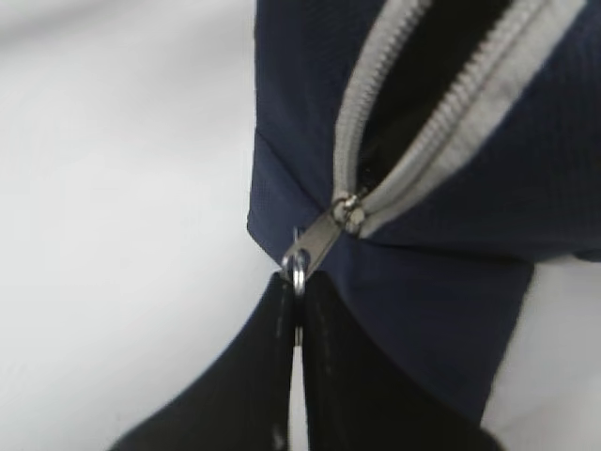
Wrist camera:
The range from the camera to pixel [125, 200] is twenty-seven centimetres.
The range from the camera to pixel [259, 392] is seven centimetres.
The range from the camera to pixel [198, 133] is thirty centimetres.
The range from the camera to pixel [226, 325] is twenty-one centimetres.
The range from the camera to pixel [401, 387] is seven centimetres.
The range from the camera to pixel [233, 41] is thirty-seven centimetres.
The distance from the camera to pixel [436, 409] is six centimetres.
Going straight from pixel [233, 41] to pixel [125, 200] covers seventeen centimetres.
